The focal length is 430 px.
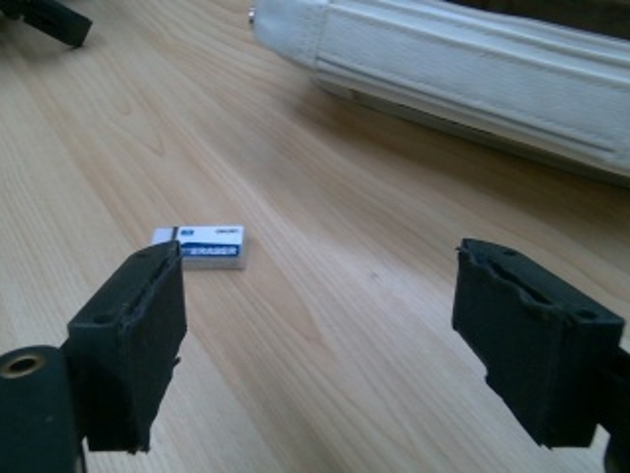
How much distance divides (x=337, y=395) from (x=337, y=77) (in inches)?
5.09

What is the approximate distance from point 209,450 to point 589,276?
169 mm

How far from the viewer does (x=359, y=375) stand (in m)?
0.165

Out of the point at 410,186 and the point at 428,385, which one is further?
the point at 410,186

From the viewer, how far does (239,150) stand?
239 mm

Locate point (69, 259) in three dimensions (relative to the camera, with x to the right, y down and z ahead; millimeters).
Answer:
(-118, 11, 198)

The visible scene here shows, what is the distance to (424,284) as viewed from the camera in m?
0.188

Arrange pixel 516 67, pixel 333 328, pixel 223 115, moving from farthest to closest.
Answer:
pixel 223 115, pixel 333 328, pixel 516 67

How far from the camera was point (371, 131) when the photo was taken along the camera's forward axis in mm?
246

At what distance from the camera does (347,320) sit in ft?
0.584

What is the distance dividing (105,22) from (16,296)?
0.249 meters

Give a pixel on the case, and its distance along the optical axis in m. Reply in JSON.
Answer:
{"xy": [497, 83], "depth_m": 0.154}

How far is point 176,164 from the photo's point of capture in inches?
9.20

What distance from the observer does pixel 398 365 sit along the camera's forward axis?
0.167 m

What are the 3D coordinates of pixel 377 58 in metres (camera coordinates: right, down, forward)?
(0.024, -0.070, 0.169)

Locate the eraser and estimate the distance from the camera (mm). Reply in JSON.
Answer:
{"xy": [199, 245], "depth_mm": 188}

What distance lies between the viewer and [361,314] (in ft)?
0.589

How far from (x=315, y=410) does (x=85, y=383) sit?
0.356 ft
